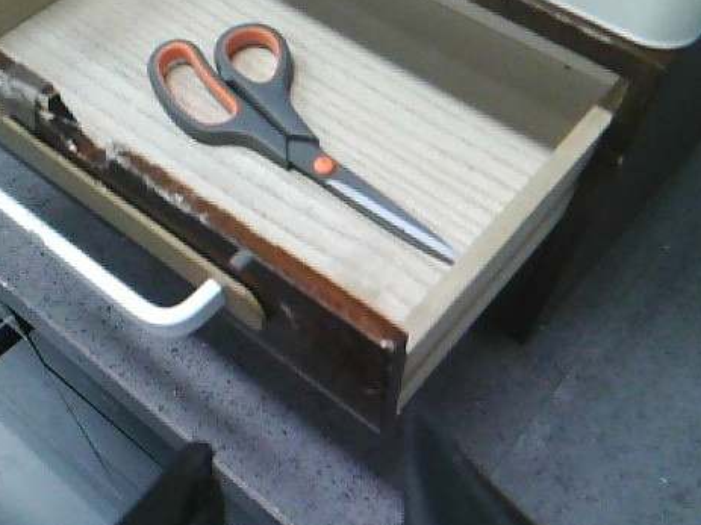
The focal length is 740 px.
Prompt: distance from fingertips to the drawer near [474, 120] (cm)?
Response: I estimate 29.8cm.

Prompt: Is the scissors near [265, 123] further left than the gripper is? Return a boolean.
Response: True

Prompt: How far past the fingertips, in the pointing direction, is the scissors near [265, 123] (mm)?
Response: Something like 277mm.

